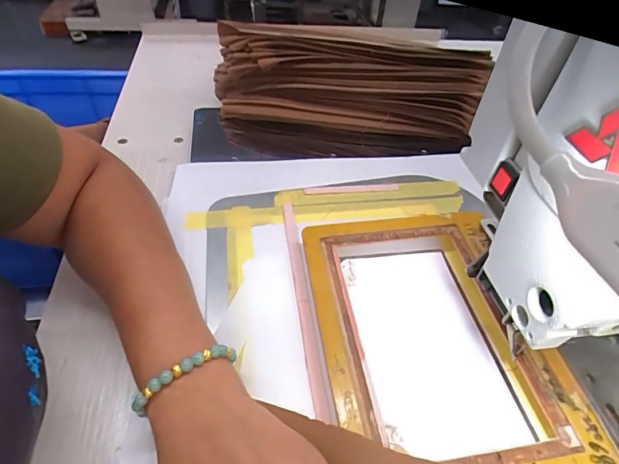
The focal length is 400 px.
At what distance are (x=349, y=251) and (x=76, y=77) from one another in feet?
2.257

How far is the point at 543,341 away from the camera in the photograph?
0.224 metres

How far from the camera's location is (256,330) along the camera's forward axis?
1.042ft

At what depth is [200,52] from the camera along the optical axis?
0.693 meters

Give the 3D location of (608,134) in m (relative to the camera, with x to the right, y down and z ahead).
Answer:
(0.124, -0.041, 0.164)

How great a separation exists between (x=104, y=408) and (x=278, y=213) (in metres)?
0.225

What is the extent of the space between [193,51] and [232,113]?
0.258 meters

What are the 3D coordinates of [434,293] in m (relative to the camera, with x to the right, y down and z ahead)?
(0.113, 0.056, 0.356)

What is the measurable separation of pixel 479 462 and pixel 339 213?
0.253 metres

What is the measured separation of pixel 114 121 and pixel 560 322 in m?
0.554

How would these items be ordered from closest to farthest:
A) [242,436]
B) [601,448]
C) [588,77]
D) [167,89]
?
[588,77] < [242,436] < [601,448] < [167,89]

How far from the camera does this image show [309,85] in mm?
520

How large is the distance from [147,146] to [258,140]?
150 mm

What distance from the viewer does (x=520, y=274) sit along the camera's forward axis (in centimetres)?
23.7

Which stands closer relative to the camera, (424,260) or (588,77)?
(588,77)

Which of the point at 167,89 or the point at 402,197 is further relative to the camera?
the point at 167,89

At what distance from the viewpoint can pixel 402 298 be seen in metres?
0.370

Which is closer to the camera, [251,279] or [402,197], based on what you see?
[251,279]

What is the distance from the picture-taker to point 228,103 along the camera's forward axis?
0.533 metres

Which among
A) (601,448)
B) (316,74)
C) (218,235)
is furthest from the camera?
(316,74)

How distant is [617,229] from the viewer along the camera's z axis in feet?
0.435

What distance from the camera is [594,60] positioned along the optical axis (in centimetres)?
17.3

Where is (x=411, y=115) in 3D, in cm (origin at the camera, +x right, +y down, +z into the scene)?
(13.1, -14.9, 50.4)
